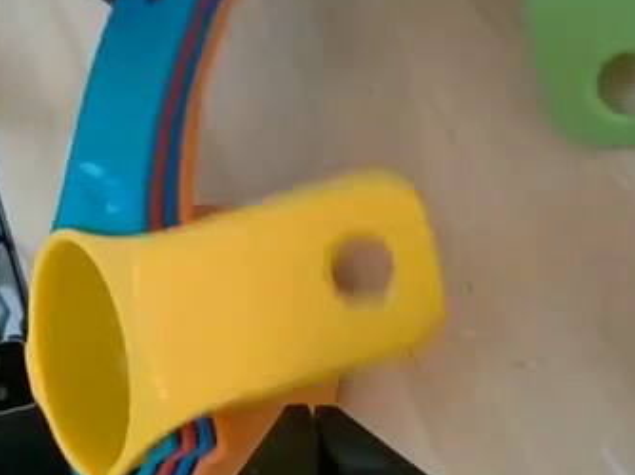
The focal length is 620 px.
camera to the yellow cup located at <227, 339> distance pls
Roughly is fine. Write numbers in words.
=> twelve centimetres
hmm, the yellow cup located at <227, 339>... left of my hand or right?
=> left
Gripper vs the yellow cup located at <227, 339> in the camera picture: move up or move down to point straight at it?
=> up
